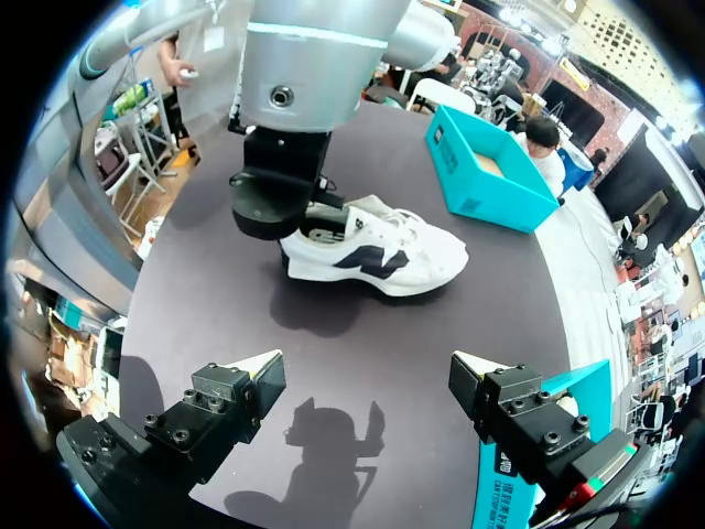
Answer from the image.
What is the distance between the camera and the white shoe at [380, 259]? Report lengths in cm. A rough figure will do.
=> 30 cm
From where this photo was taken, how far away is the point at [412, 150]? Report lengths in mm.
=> 613 mm
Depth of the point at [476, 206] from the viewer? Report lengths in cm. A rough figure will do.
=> 48 cm
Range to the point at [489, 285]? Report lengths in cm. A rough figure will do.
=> 44 cm
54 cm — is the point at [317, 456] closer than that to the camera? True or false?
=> True
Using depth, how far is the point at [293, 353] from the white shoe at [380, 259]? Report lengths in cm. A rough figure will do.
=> 18 cm
